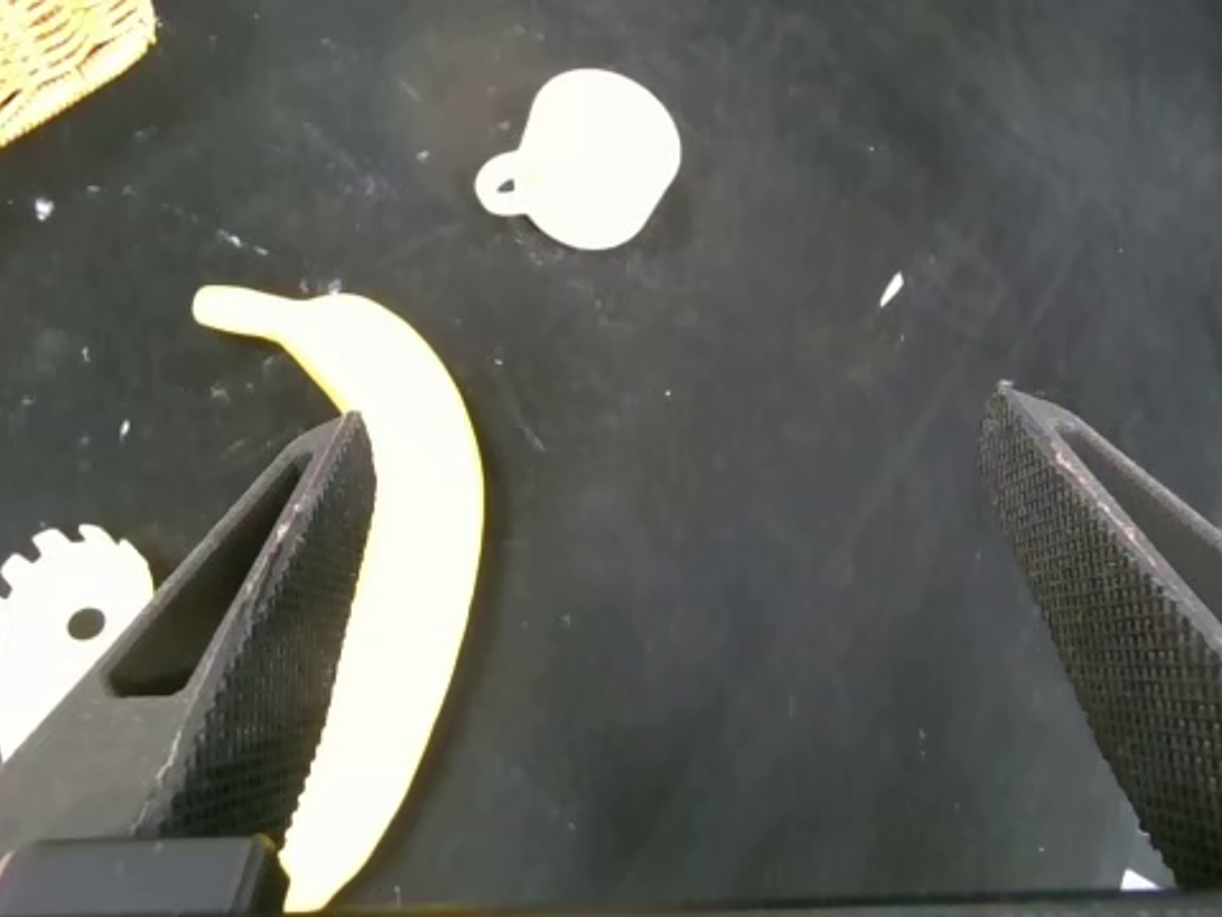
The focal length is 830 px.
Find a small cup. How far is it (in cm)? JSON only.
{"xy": [586, 156], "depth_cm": 28.6}
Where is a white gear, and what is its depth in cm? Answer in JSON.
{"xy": [54, 612], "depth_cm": 22.3}
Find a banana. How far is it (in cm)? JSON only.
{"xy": [411, 561], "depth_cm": 23.3}
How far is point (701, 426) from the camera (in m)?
0.31
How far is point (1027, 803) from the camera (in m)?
0.30
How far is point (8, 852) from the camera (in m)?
0.06
